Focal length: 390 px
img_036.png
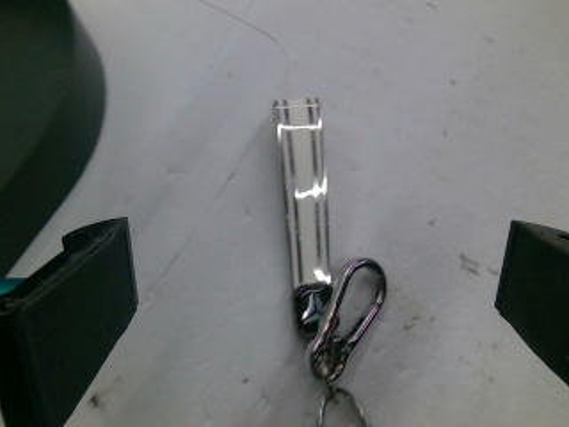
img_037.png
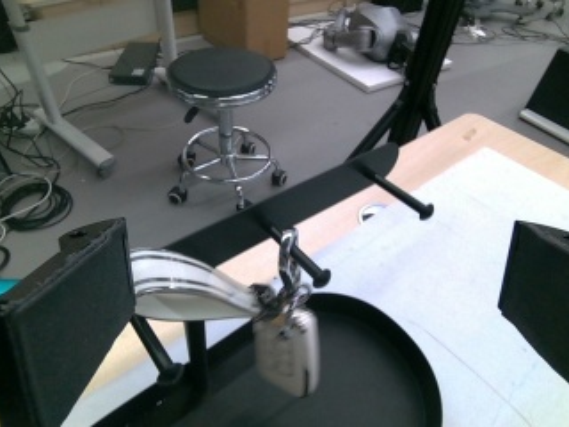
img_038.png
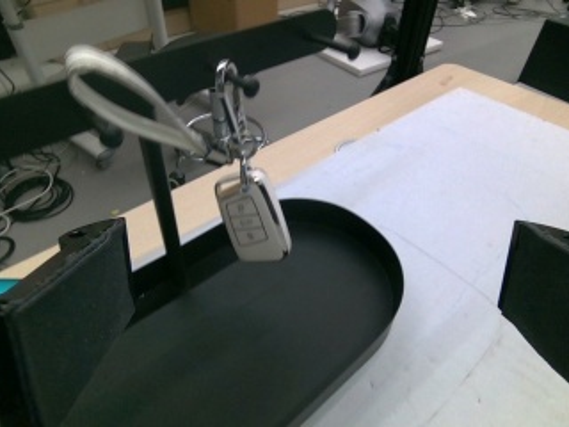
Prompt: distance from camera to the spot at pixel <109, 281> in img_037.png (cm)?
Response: 8.0

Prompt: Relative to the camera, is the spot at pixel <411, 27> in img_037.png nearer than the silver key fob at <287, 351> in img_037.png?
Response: no

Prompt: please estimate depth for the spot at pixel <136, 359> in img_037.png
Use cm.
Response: 32.0

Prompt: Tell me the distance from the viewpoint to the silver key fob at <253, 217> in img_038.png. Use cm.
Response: 24.3

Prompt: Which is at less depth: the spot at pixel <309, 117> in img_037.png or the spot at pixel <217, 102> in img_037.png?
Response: spot at pixel <217, 102> in img_037.png

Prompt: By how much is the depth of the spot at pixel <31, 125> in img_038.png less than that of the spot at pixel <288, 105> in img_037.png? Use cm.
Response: 168.8

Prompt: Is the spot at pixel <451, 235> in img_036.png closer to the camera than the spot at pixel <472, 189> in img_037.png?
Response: yes

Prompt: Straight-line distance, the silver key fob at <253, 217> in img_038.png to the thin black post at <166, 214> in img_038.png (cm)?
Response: 5.8

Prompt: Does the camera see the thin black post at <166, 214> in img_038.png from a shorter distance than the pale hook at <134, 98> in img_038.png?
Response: no

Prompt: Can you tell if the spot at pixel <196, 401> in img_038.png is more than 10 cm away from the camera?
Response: yes

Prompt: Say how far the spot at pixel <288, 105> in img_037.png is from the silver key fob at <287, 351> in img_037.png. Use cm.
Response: 172.7

